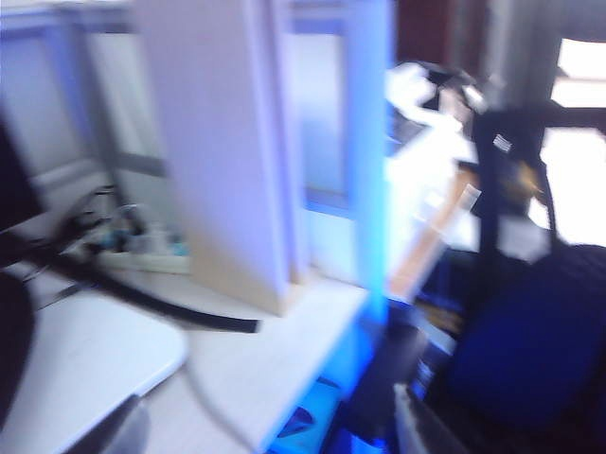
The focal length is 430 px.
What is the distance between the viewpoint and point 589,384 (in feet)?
2.357

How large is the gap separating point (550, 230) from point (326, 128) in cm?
48.8

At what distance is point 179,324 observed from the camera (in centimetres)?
67.6

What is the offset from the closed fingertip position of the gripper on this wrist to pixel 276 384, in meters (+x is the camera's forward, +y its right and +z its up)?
(0.475, -0.036, -0.169)

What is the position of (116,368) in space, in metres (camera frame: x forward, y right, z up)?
(0.528, -0.237, -0.172)

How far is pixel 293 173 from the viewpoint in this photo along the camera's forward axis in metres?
0.630

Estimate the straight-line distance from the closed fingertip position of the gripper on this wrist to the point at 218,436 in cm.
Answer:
47.1

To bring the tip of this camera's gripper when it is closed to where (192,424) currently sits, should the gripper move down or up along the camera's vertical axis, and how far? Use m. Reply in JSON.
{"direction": "down", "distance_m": 0.199}

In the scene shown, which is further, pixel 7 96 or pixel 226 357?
pixel 7 96

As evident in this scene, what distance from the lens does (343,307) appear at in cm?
70.3

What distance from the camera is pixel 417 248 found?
3.056 feet

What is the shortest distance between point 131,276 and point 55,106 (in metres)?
0.387

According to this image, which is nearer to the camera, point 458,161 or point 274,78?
point 274,78

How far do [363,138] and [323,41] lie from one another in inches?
5.54

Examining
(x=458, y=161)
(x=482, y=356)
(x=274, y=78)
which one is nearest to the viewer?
(x=274, y=78)

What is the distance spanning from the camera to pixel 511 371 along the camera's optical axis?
0.758 metres

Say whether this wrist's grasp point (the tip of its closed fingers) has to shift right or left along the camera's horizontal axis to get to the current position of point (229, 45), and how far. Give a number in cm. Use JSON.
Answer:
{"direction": "left", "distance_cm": 8.9}

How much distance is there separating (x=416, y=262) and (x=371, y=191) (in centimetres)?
29.4

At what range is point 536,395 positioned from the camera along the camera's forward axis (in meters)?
0.751

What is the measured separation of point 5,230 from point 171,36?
1.334ft

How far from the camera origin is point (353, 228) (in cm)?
69.8

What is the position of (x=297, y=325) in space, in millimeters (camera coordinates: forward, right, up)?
(668, -21, -152)

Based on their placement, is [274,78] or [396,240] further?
[396,240]

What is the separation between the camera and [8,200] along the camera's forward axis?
671mm

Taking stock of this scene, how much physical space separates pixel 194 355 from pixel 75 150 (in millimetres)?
569

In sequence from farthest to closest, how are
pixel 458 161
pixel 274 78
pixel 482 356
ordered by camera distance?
pixel 458 161 → pixel 482 356 → pixel 274 78

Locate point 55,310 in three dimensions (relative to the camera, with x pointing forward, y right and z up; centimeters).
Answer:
(62.6, -37.1, -12.0)
